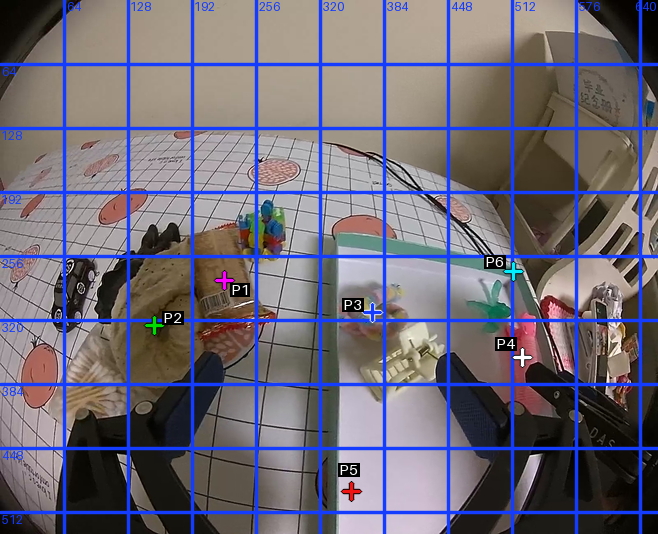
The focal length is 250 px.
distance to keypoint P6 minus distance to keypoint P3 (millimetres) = 70
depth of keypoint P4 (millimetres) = 179
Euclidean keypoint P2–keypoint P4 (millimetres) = 305
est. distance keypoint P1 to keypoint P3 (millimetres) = 103
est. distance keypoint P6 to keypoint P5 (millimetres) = 274
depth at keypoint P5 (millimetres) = 119
